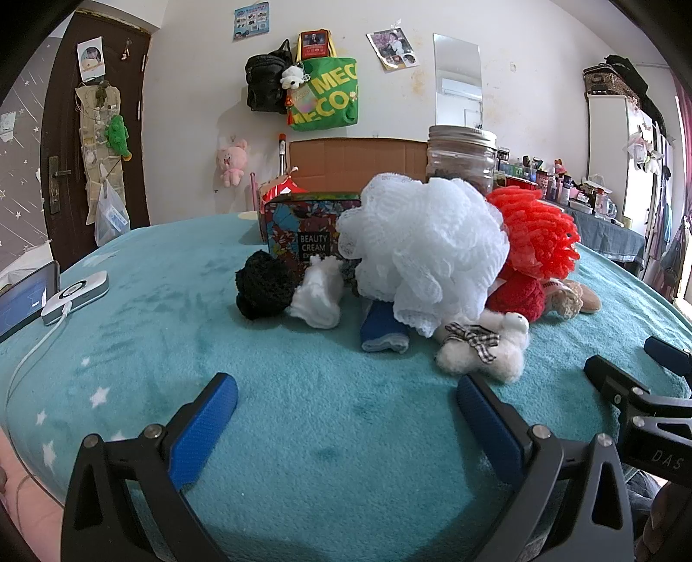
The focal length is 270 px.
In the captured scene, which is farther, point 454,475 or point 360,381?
point 360,381

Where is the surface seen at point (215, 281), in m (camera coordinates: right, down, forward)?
(-0.114, -0.017, 0.211)

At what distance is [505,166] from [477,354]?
1395 millimetres

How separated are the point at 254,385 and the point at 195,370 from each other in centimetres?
3.6

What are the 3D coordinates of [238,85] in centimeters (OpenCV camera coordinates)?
(-58.4, -116.2, 99.2)

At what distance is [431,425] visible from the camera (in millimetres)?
94

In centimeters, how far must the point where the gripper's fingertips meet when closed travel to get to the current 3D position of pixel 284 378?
3.2

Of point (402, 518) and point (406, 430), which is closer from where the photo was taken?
point (402, 518)

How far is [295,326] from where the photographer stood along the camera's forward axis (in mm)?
155

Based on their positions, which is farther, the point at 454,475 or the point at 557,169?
the point at 557,169

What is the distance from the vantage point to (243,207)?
135.0cm

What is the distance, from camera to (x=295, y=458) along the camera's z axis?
0.269ft

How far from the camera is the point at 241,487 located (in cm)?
6.9

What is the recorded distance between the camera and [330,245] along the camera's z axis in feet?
0.604

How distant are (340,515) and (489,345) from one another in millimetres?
98

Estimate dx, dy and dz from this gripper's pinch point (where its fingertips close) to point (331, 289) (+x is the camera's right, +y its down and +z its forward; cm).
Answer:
(-0.8, -4.1, 2.2)

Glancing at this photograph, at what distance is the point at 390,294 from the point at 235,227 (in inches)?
13.62

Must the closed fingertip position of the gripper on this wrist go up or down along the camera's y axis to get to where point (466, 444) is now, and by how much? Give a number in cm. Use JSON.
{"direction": "down", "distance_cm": 2.1}

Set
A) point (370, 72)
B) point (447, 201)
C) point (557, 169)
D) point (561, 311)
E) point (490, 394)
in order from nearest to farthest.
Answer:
point (490, 394)
point (447, 201)
point (561, 311)
point (370, 72)
point (557, 169)

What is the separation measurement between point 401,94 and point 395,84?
0.065 meters

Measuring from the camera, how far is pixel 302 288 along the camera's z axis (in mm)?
146

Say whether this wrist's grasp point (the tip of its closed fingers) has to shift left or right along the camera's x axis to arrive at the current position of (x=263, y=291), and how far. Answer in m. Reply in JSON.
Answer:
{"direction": "left", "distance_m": 0.045}

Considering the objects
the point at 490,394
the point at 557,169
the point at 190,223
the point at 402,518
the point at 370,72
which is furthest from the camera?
the point at 557,169

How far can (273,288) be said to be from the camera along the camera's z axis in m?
0.143

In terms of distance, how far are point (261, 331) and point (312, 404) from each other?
0.062m

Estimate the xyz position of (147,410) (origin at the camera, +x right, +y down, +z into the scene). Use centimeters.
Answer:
(-9.3, 5.2, 9.0)

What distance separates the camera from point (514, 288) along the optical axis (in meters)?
0.144
